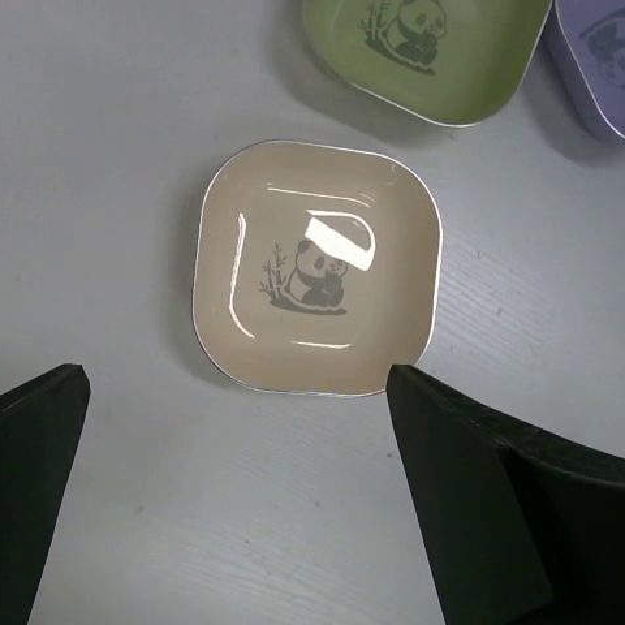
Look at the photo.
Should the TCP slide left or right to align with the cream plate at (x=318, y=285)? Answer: Confirmed: right.
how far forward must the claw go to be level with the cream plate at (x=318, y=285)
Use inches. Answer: Roughly 5.5 in.
